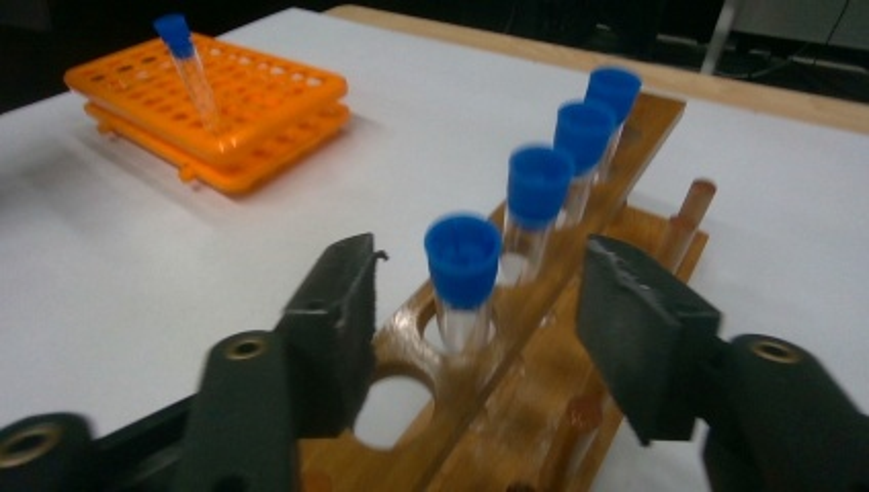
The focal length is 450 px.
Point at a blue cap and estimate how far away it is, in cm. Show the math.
Position in the image: (462, 238)
Endpoints: (429, 261), (497, 261)
Span in pixels = 497 - 429 = 68 px
True span ≈ 1.3 cm
Depth = focal length · true span / span in pixels = 450 · 1.3 / 68 = 8.6 cm
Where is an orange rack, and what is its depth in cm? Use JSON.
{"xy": [281, 109], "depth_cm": 31.3}
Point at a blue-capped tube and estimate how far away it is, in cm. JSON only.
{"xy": [171, 25], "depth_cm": 24.5}
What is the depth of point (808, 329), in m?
0.213
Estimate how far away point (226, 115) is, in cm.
31.5
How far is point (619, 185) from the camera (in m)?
0.167
